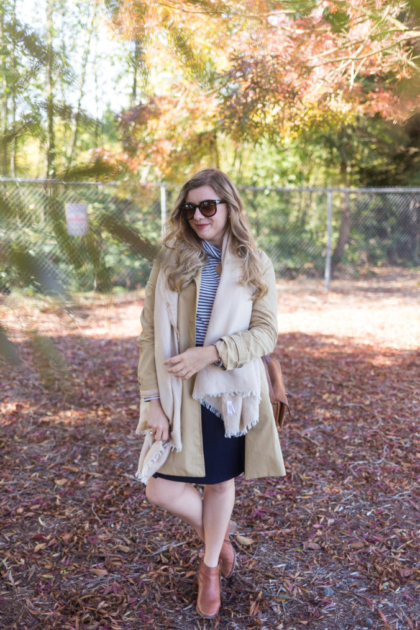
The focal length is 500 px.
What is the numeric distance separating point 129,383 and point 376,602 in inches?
122

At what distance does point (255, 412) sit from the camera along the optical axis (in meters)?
1.76

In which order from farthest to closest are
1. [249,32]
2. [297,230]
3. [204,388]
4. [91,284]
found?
[297,230]
[204,388]
[249,32]
[91,284]

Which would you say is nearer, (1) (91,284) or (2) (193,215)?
(1) (91,284)

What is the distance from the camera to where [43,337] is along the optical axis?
2.45 ft

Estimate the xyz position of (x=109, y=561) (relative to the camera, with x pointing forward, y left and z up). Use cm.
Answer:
(225, 45, -111)

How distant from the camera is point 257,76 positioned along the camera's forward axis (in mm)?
2171

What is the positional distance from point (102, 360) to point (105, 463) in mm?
2193

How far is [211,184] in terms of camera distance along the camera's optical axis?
177 centimetres

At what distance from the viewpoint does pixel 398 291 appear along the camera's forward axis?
29.8 feet

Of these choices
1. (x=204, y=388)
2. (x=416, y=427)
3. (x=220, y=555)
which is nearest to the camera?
(x=204, y=388)

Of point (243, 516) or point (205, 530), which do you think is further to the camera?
point (243, 516)

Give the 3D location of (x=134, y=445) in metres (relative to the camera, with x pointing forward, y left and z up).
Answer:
(3.43, 0.52, -0.90)

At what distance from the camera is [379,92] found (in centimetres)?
309

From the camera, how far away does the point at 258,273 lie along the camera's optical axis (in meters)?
1.77

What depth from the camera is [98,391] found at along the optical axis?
4424mm

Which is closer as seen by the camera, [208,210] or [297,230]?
[208,210]

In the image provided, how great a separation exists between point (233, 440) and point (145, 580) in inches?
31.8

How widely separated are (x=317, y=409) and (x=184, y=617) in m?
2.33

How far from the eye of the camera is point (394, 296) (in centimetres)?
871

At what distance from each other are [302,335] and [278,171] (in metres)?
5.53

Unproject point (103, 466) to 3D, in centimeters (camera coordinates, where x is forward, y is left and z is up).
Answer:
(316, 67, -96)

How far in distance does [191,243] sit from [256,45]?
701 mm
